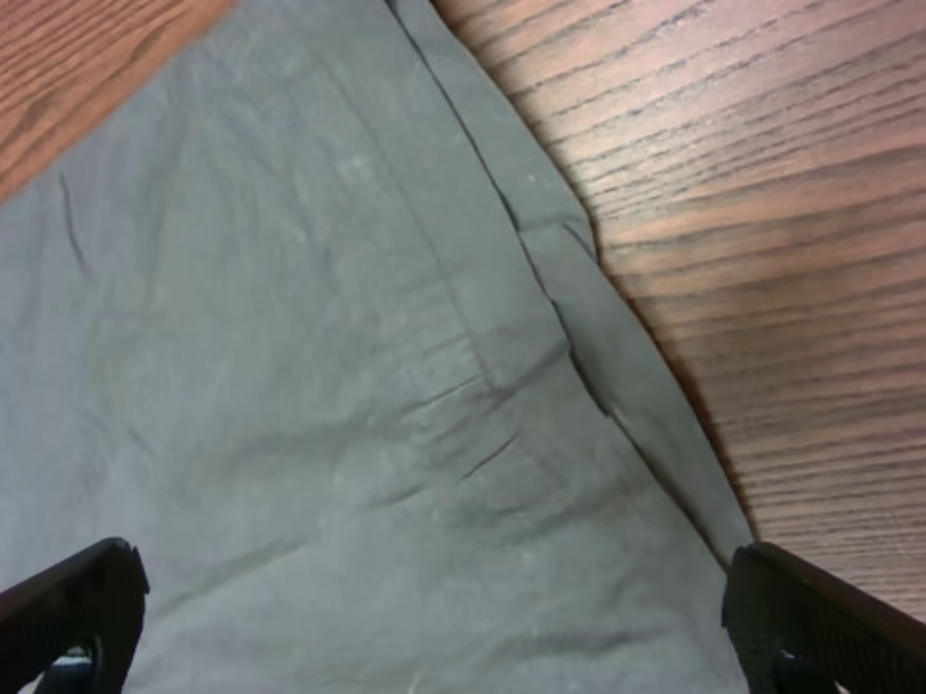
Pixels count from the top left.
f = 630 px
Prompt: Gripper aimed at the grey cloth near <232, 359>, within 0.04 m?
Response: No.

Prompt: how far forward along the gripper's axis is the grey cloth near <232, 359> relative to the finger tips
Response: 0.172 m.

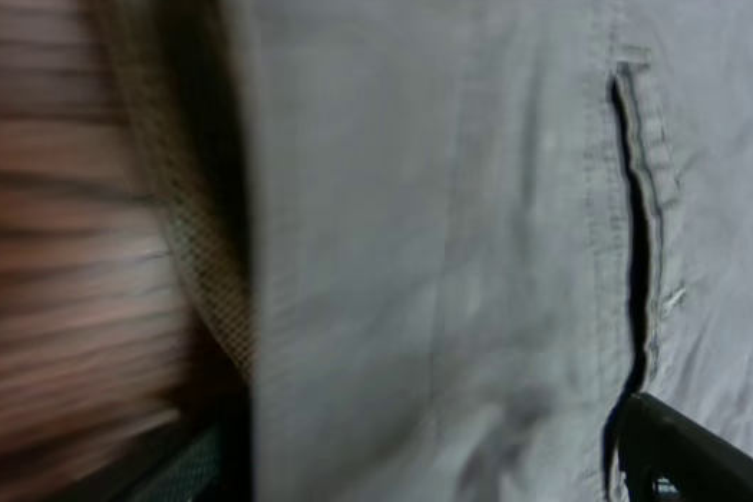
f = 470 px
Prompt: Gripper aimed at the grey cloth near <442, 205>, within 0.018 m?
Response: No.

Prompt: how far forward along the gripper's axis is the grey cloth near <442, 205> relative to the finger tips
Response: 0.014 m.

